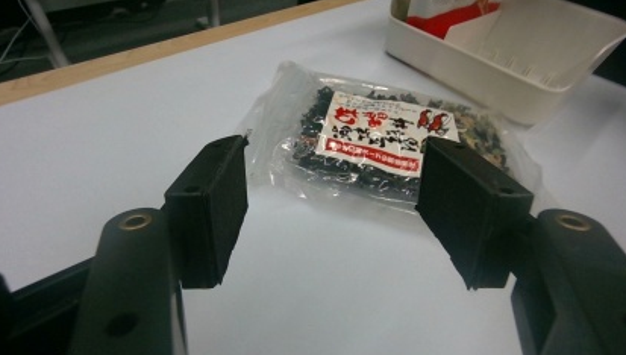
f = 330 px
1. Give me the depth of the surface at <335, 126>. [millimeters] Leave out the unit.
292
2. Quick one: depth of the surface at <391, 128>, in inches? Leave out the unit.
11.7
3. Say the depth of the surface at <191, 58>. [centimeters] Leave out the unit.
38.9
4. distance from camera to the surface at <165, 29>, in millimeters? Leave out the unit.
1798
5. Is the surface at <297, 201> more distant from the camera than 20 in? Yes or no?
No.
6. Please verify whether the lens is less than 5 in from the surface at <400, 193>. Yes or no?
No.
